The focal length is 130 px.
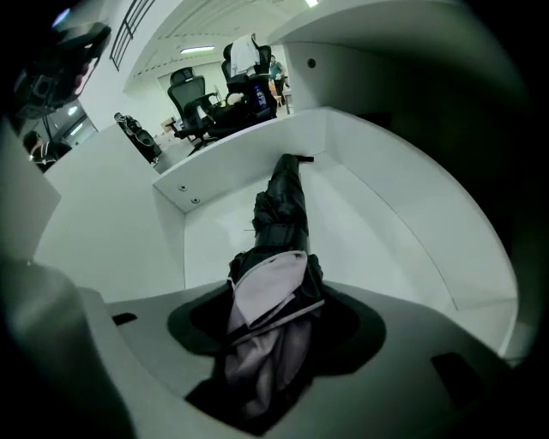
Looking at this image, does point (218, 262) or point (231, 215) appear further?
point (231, 215)

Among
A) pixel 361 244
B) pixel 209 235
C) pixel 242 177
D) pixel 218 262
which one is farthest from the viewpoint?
pixel 242 177

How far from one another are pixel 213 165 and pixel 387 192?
242 mm

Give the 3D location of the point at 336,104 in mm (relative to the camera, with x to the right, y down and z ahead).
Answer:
(106, -195, 166)

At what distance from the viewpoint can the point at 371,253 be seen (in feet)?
0.386

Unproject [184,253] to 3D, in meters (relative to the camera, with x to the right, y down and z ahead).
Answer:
(-0.135, 0.053, 0.168)

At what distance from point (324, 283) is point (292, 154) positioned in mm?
180

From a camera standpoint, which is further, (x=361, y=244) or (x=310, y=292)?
(x=361, y=244)

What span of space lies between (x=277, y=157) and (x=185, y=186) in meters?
0.152

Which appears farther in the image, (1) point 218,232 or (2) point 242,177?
(2) point 242,177

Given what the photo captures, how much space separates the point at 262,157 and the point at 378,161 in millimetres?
162

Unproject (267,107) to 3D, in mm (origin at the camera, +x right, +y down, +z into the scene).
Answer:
(-65, -927, 892)

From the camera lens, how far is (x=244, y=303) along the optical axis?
0.071m

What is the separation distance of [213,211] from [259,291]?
15.8cm

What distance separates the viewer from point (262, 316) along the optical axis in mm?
65

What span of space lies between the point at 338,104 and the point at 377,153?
0.126m

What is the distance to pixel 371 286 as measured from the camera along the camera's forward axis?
0.334 feet

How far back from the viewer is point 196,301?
0.208 ft

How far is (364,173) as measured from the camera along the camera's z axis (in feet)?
0.515

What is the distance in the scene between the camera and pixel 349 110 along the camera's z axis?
0.579 feet

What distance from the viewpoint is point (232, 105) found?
76.1cm

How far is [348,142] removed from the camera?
157 millimetres

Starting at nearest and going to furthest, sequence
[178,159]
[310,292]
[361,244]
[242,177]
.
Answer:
[310,292]
[361,244]
[242,177]
[178,159]
